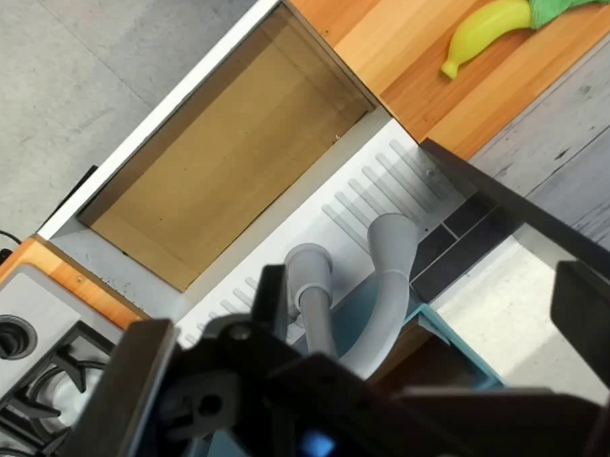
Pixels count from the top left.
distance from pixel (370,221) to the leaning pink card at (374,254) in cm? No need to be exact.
no leaning pink card in view
